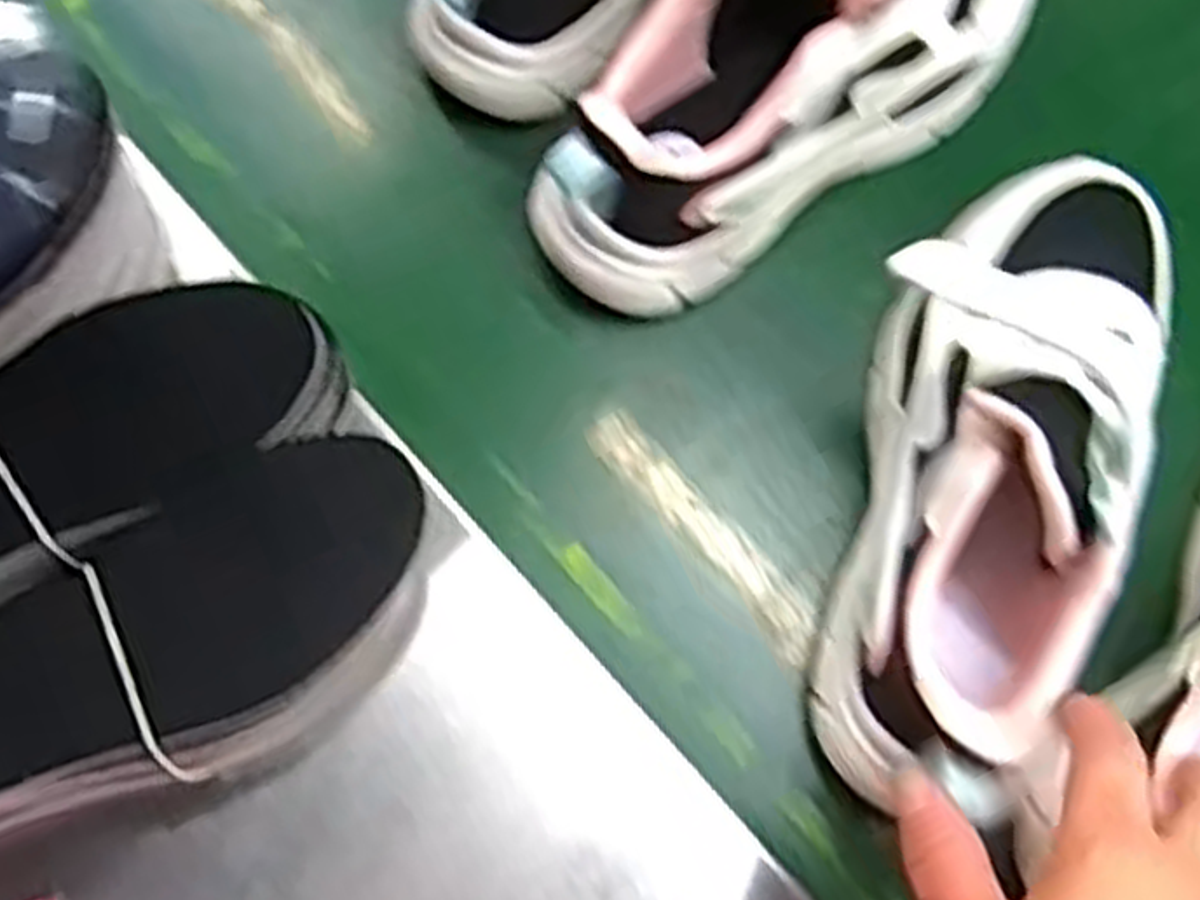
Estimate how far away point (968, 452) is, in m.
0.393
